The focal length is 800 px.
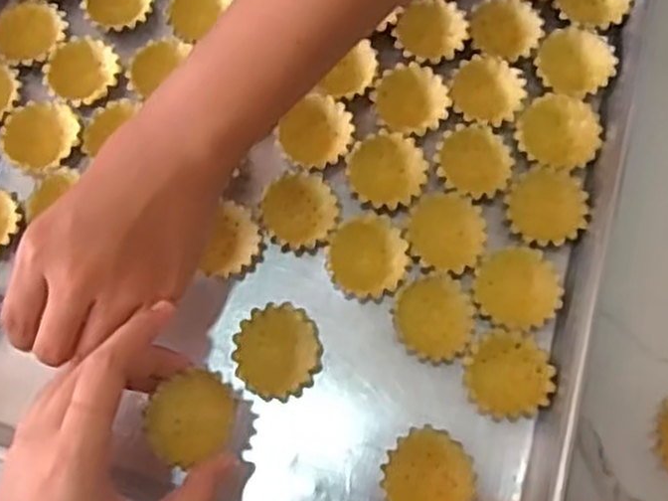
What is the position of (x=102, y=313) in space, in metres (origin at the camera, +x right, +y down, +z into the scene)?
(-0.105, 0.027, 0.362)

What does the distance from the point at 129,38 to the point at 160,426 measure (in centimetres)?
22.9

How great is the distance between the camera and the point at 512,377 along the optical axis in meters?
0.428

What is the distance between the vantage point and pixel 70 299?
35.4cm

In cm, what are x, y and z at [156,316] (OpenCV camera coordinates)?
(-7.8, 2.7, 35.2)

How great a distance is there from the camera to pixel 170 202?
353mm

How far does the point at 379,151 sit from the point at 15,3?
24.3cm

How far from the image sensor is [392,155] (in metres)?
0.456

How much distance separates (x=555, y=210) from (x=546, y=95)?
6.8 centimetres

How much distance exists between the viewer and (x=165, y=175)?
348 mm

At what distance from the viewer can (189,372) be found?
15.15 inches

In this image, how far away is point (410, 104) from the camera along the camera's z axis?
0.467 m

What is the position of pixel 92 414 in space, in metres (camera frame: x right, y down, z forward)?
(-0.095, 0.063, 0.322)

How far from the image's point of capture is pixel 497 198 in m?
0.448

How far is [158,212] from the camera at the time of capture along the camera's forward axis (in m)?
0.352
